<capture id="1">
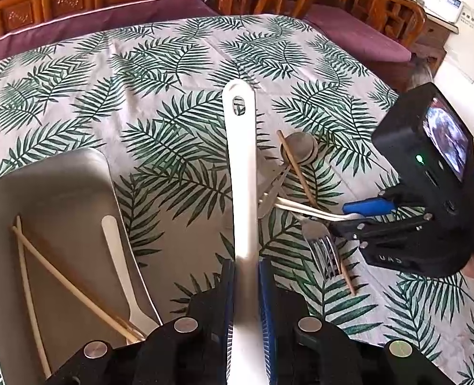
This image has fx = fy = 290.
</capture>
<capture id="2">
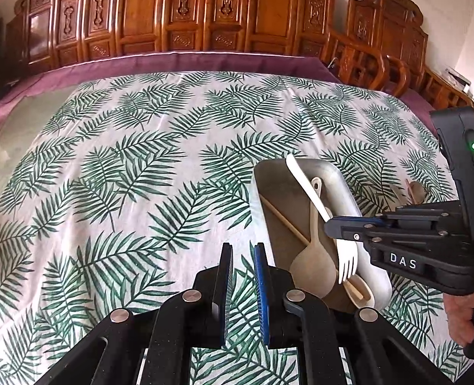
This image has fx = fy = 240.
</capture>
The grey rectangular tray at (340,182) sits twenty-nine centimetres from the camera.
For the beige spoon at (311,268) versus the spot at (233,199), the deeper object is the spot at (233,199).
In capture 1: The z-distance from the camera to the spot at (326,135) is thirty-eight centimetres.
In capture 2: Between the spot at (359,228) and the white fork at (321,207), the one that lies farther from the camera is the white fork at (321,207).
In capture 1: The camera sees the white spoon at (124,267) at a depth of twenty-two centimetres.
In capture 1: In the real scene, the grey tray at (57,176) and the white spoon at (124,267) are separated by eleven centimetres, point to point.
